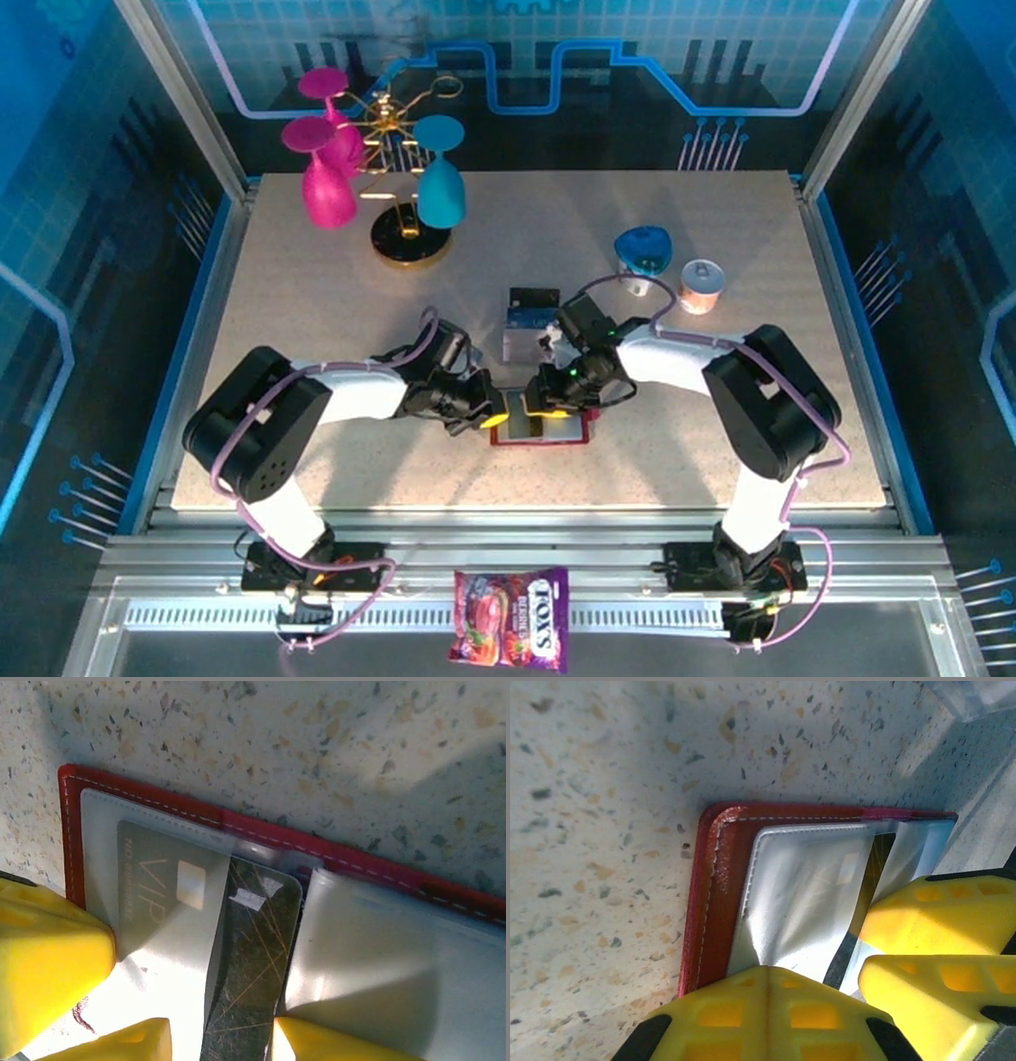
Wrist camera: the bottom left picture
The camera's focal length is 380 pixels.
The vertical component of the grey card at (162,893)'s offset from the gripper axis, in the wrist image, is 29 millimeters up.
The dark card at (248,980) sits 16 millimeters from the gripper's fingertips.
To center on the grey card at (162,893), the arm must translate left.
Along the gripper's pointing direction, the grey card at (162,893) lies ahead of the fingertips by 21 millimeters.
